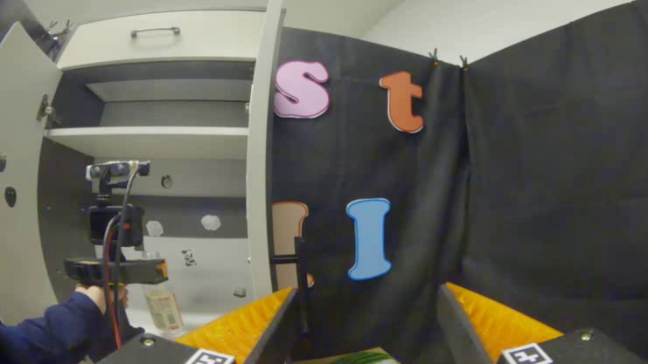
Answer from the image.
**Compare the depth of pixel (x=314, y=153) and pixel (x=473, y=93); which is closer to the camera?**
pixel (x=314, y=153)

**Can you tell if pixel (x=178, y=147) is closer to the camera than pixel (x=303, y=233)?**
yes

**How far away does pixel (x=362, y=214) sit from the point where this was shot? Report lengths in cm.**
86.4 cm

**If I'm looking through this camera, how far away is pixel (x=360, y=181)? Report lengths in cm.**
87.5 cm

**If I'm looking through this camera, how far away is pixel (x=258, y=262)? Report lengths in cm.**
21.5 cm

